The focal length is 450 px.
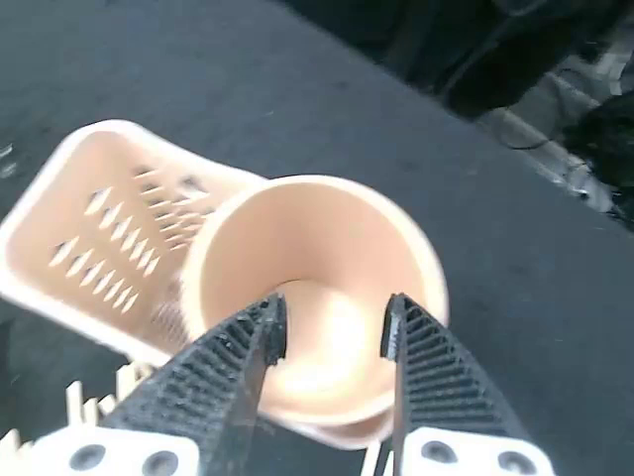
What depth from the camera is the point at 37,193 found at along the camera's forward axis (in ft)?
0.574

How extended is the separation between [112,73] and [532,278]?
356 millimetres

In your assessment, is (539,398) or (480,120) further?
(480,120)

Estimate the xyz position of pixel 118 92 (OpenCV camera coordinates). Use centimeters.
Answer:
(-15.0, -10.7, 35.0)

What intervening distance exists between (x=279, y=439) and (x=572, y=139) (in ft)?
3.930

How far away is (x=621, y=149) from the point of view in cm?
104.9

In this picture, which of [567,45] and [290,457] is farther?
[567,45]

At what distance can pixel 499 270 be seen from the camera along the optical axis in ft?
1.080

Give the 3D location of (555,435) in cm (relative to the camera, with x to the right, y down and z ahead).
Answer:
(16.0, 13.4, 29.6)

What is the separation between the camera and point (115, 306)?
0.834 feet

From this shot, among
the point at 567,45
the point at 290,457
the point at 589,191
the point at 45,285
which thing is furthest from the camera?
the point at 589,191

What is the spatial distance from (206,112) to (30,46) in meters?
0.153

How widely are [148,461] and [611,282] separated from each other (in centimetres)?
35.9

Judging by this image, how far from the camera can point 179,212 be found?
24.6cm

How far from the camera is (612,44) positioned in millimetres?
1242

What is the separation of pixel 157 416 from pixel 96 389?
235 mm

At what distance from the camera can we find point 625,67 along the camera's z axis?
1217mm

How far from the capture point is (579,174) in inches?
44.26

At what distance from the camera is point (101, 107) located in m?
0.345

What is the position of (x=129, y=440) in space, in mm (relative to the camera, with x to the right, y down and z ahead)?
(-30, 35, 75)

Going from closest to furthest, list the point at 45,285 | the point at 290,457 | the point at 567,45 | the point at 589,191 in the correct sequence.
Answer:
the point at 45,285 < the point at 290,457 < the point at 567,45 < the point at 589,191

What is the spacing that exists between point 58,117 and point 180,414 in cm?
32.7

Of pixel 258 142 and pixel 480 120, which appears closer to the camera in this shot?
pixel 258 142
